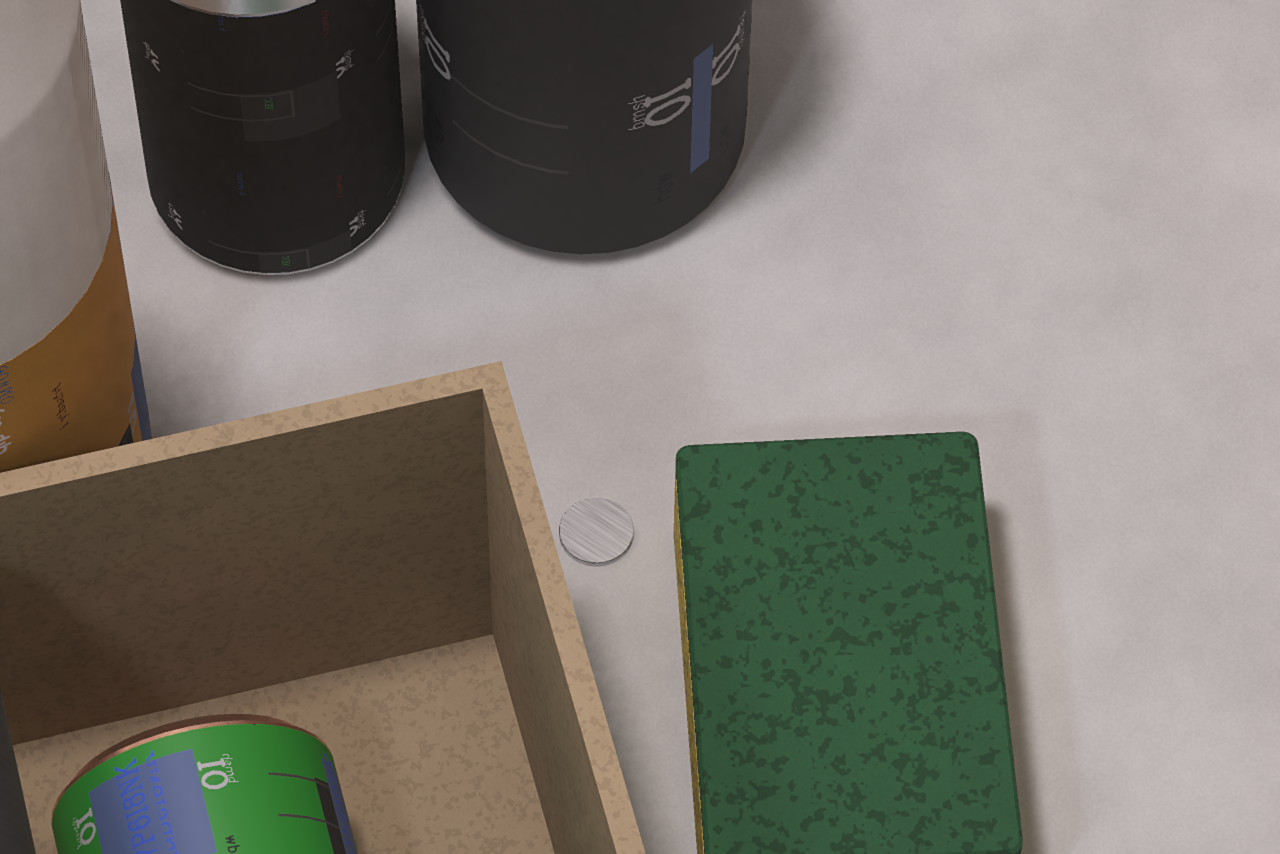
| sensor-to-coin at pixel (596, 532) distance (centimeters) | 115.5 |
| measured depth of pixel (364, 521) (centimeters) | 107.5 |
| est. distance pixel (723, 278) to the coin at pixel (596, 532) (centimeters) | 8.1 |
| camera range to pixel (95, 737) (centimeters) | 112.5 |
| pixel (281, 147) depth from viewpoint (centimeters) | 114.0 |
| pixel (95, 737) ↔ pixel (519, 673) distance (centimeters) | 10.7 |
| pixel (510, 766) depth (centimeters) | 112.2 |
